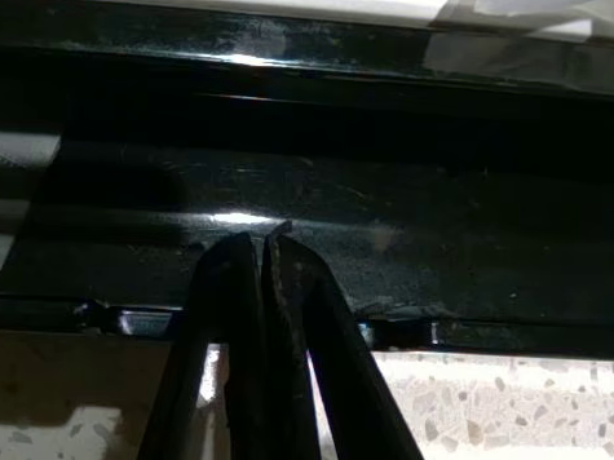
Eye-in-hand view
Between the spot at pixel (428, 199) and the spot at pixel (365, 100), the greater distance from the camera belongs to the spot at pixel (428, 199).
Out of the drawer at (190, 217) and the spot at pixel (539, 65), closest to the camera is the spot at pixel (539, 65).
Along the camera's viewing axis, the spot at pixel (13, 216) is 14.7 cm out.
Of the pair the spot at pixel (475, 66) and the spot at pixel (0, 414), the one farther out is the spot at pixel (0, 414).
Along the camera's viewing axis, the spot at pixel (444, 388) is 17.3 cm out.
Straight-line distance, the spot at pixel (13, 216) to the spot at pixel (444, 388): 9.2 cm.
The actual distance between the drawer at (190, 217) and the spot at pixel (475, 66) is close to 6.5 cm.
